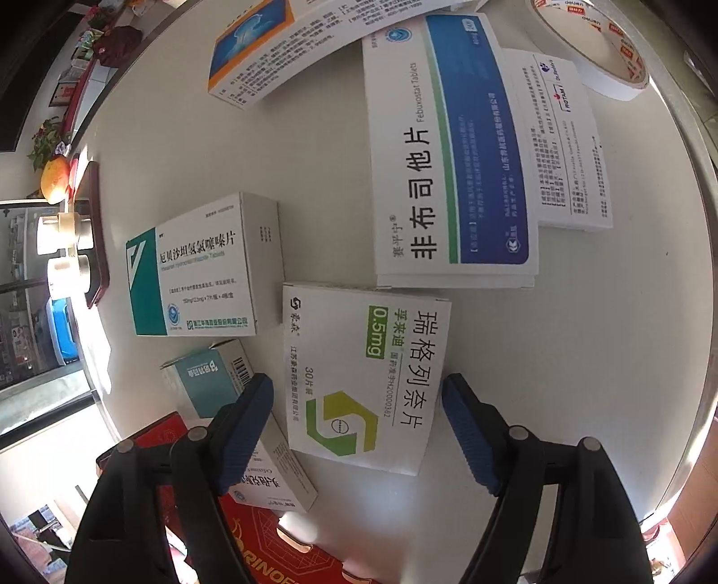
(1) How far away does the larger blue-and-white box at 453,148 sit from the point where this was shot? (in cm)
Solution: Roughly 8.2 cm.
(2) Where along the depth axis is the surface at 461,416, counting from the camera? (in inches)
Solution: Depth: 3.6 in.
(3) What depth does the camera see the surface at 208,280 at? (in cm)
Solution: Roughly 11.2 cm from the viewpoint.
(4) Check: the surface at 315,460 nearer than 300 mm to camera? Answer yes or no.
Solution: Yes
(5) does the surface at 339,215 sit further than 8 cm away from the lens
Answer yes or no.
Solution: Yes
